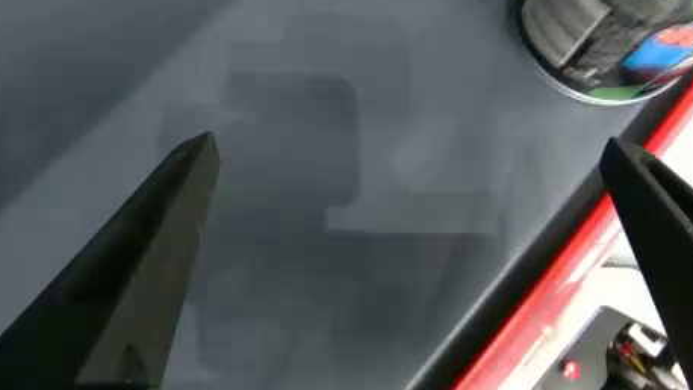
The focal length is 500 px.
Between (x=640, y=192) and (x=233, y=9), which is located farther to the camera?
(x=233, y=9)

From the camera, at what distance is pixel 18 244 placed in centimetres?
17.6

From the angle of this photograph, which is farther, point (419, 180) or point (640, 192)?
point (419, 180)

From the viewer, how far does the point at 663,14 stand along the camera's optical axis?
4.72 inches

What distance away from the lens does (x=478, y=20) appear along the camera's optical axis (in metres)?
0.183

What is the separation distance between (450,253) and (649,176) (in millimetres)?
71

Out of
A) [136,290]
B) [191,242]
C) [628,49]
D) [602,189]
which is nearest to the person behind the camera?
[136,290]

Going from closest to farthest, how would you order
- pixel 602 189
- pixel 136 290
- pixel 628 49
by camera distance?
pixel 136 290 < pixel 628 49 < pixel 602 189

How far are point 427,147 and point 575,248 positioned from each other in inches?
2.36

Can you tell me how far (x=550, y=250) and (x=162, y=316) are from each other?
4.83 inches

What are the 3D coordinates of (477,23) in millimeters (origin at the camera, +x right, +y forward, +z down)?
(49, 182, -65)

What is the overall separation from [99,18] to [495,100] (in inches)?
6.08

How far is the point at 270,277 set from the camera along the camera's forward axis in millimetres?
166

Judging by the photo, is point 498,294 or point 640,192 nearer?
point 640,192

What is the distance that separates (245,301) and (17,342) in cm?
9.3

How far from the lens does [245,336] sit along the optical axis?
0.533 ft

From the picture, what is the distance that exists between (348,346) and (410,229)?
43mm

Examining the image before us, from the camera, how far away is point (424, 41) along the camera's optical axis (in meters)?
0.182

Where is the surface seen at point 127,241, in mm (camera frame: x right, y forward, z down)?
(-40, 93, 8)

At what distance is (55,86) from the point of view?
18.9cm

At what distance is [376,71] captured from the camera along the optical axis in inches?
7.13

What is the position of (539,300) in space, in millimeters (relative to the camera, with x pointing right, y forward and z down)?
(63, 160, 34)

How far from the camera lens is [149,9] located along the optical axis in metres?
0.194
